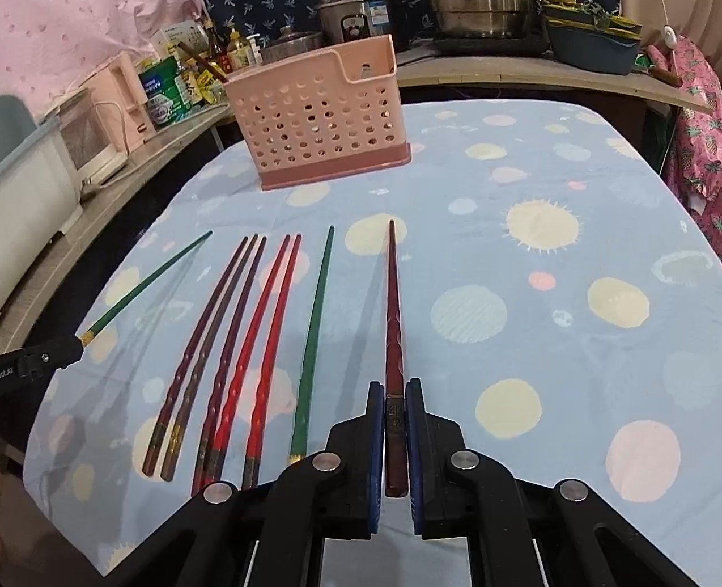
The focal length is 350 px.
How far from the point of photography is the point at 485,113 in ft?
1.458

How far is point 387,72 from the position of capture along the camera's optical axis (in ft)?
1.133

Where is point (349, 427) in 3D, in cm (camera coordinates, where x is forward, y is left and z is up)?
(8.7, 0.3, -3.5)

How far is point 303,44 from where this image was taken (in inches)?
29.89

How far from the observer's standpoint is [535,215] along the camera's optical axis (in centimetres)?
26.3

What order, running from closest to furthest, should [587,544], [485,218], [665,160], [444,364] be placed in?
1. [587,544]
2. [444,364]
3. [485,218]
4. [665,160]

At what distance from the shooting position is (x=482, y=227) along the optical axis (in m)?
0.268

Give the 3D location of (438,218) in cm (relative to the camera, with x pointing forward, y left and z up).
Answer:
(28.8, -6.5, 6.4)

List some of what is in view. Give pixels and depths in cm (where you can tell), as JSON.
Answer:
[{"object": "dark red chopstick", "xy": [393, 311]}, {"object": "blue spotted tablecloth", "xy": [593, 379], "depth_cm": 15.9}]

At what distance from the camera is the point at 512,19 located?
577 millimetres

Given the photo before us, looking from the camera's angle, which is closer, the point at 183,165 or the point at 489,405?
the point at 489,405

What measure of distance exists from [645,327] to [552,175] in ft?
0.631

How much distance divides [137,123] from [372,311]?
0.810 metres

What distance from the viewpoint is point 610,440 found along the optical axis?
0.134 metres

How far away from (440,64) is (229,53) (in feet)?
2.401

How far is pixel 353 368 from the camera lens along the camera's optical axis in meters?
0.210

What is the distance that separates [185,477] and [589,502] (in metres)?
0.220

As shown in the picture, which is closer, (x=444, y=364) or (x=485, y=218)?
(x=444, y=364)
